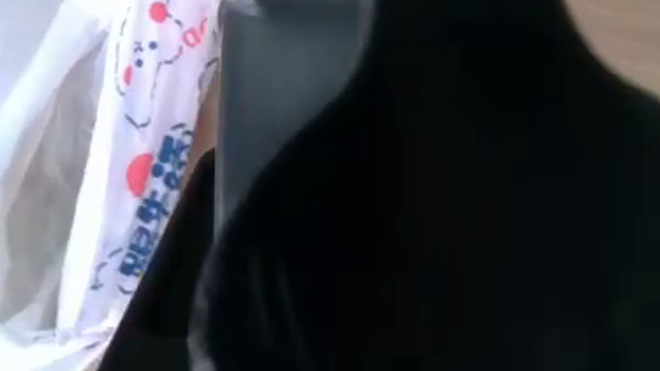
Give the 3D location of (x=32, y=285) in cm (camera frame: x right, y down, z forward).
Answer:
(-21.3, 7.2, 39.1)

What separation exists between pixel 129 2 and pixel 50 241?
19.0cm

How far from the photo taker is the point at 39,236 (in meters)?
0.399

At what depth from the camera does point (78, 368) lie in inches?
13.86

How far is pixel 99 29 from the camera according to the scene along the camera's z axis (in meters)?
0.419

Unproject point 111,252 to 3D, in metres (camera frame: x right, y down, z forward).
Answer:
(-0.132, 0.040, 0.335)

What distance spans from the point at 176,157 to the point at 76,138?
0.342 ft

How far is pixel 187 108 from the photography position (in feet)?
1.222

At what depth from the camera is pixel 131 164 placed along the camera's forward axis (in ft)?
1.086

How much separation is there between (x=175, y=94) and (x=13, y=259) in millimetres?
176

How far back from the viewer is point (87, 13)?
0.413 meters

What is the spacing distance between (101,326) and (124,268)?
0.125ft

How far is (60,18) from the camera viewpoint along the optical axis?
0.415 meters

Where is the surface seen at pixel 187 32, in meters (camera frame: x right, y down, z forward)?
(-0.092, -0.098, 0.363)

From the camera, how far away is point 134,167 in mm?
335

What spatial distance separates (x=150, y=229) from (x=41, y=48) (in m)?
0.170

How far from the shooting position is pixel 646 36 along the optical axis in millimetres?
357
